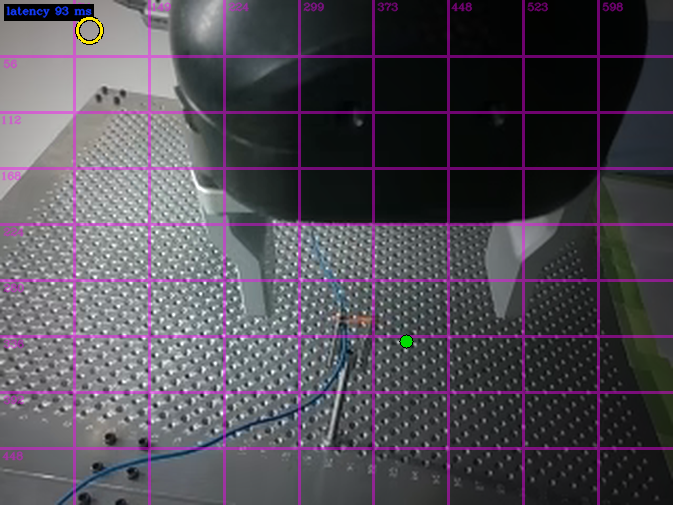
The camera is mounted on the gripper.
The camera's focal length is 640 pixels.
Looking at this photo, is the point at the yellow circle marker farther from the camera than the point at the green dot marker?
Yes.
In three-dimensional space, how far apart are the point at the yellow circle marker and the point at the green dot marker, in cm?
About 120.8 cm.
